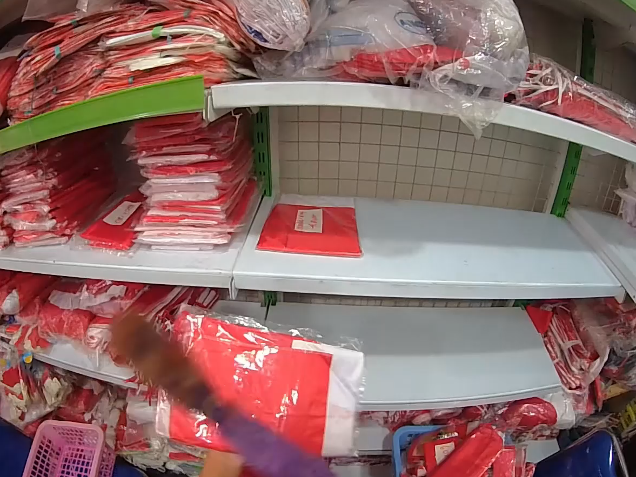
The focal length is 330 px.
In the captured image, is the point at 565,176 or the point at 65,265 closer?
the point at 65,265

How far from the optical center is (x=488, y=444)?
25.99 inches

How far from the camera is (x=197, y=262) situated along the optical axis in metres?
0.572

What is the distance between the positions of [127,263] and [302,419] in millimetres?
427

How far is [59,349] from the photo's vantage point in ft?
2.448

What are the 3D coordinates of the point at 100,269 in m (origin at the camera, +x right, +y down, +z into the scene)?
(-0.423, 0.058, 0.548)

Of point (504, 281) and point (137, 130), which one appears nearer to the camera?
point (137, 130)

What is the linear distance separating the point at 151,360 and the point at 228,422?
126 millimetres

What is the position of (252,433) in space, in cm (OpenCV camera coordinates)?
(-7.8, 24.4, 35.9)

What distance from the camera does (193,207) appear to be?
0.573 m

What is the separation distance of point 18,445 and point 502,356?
1.630 metres

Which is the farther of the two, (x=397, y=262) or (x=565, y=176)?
(x=565, y=176)

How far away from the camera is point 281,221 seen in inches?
26.53

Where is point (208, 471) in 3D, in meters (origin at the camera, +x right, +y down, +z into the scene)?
(-0.140, 0.313, 0.348)

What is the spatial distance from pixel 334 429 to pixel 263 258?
0.309 meters

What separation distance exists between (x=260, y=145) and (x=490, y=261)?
57.4 centimetres

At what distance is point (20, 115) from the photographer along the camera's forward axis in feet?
1.368

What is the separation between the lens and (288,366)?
0.445m

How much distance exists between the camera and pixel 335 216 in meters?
0.712

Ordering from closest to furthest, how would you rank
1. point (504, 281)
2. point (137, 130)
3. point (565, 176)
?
point (137, 130)
point (504, 281)
point (565, 176)

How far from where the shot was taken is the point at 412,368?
812 millimetres

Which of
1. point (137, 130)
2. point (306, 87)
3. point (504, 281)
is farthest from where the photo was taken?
point (504, 281)

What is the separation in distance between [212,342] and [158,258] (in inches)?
9.59
